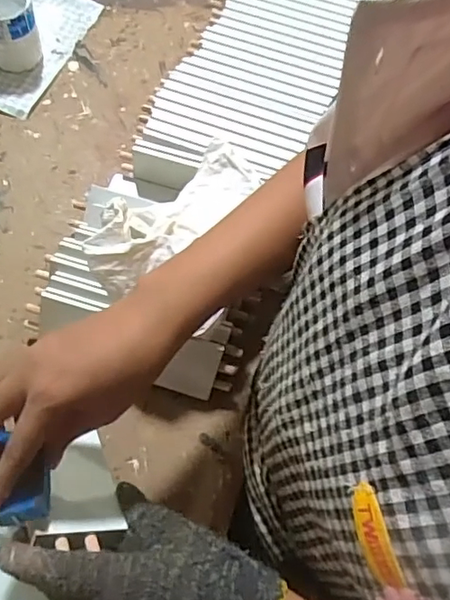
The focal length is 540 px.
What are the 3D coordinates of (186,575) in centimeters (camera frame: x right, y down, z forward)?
(-2.4, 16.5, 33.5)

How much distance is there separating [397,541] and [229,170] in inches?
14.55

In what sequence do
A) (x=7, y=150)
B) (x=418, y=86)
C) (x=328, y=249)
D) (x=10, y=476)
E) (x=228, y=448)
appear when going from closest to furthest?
(x=418, y=86) < (x=328, y=249) < (x=10, y=476) < (x=228, y=448) < (x=7, y=150)

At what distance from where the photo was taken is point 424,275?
0.763ft

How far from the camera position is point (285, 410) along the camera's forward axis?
1.071 feet

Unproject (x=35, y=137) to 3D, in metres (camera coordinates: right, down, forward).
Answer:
(-0.234, -0.201, 0.631)

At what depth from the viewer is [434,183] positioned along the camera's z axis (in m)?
0.235

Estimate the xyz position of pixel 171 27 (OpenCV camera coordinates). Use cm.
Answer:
(-7.7, -39.0, 74.0)

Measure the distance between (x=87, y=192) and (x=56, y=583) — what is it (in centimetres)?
41.5

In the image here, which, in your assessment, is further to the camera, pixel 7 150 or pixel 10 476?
pixel 7 150

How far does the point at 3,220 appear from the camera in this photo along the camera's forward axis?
58.5cm

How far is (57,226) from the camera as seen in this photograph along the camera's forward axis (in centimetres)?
58.8

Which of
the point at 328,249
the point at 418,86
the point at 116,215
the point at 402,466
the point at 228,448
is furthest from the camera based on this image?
the point at 228,448

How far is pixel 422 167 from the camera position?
24.2 centimetres

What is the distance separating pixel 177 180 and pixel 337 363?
1.218ft

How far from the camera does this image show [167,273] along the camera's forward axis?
37.0cm

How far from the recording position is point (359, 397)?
0.847 feet

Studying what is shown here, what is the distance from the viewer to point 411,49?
23.6 cm

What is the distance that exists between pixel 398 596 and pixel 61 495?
0.237m

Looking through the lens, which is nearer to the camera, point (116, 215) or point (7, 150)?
point (116, 215)

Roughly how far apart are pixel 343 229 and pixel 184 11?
0.624 meters

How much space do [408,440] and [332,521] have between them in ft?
0.271

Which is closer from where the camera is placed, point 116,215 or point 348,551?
point 348,551
